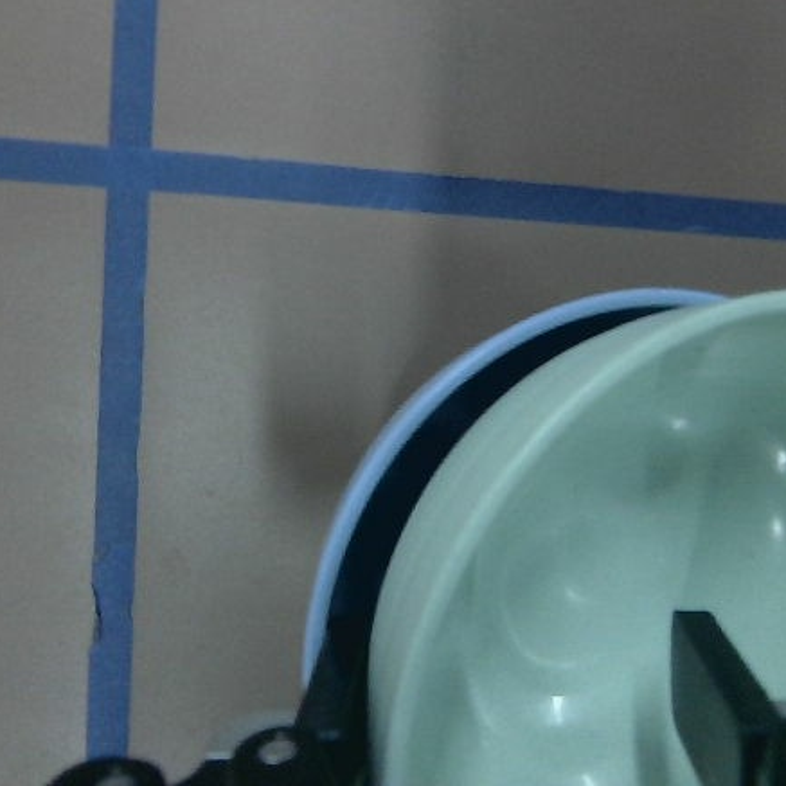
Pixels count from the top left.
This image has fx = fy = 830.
(1) Tell me the horizontal and vertical moves to align the end effector with the green bowl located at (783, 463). Reply in plain English.
Solution: The lateral and vertical move bringing the gripper in line with the green bowl is 5.9 cm right and 3.2 cm up.
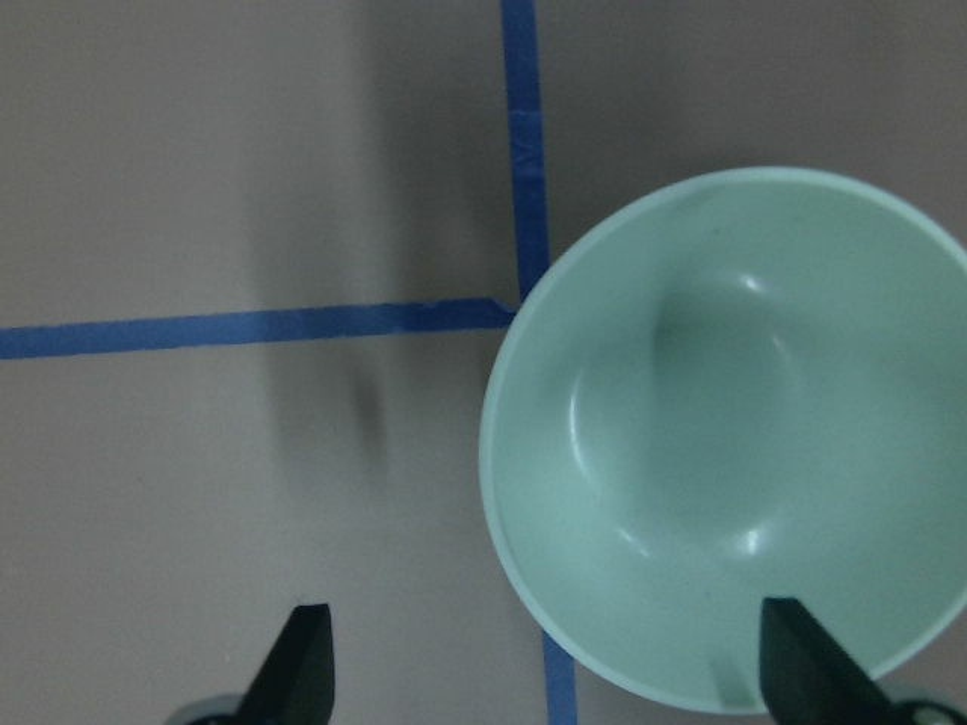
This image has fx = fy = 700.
(2) Tell me the horizontal and vertical moves to align the end effector with the green bowl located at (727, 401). Reply in plain English.
Solution: The lateral and vertical move bringing the gripper in line with the green bowl is 6.2 cm right and 4.0 cm up.
